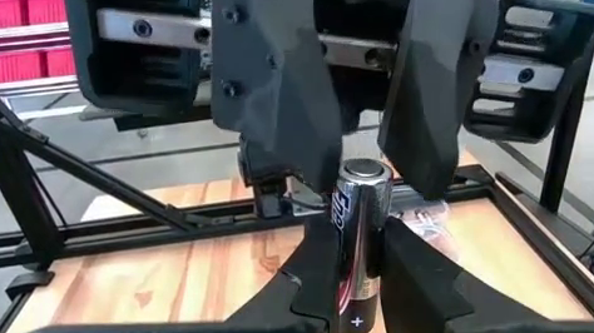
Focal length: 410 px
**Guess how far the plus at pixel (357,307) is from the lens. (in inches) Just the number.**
4.3

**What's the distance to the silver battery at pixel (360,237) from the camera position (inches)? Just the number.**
3.9

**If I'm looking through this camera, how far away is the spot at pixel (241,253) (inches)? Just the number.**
24.7

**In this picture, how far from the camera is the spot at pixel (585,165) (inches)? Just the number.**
80.2

